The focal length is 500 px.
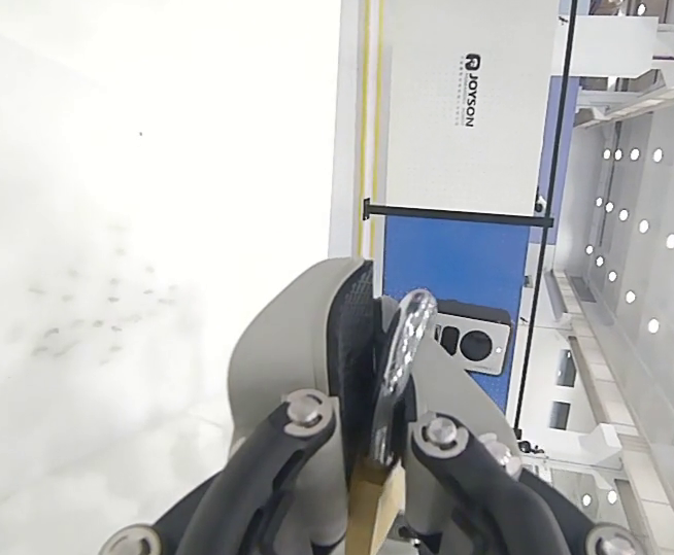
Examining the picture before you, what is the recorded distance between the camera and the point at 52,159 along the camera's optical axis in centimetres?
23.7

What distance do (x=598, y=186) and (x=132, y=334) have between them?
32.703 ft

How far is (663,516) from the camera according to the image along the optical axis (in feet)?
22.425

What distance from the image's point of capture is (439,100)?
9.943ft

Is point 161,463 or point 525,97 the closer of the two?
point 161,463

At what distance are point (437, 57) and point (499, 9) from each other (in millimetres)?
419

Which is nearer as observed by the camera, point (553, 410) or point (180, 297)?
point (180, 297)

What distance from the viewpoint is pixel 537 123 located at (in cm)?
285.0

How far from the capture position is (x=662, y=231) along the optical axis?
829.3cm

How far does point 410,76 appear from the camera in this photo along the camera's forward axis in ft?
10.042

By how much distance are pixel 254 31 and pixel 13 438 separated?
1.049 feet

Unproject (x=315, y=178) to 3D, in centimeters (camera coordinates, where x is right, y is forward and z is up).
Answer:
(-2.3, 56.8, 11.1)

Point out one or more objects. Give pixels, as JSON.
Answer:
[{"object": "silver shackle", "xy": [406, 343]}]

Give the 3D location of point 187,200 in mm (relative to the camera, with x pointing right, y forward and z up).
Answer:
(-99, 340, 51)

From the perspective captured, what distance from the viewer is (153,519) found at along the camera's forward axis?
356 millimetres

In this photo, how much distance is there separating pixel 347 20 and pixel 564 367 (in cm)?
714.0

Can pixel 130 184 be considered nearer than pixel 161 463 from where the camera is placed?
Yes

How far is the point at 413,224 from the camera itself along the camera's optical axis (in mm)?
3314
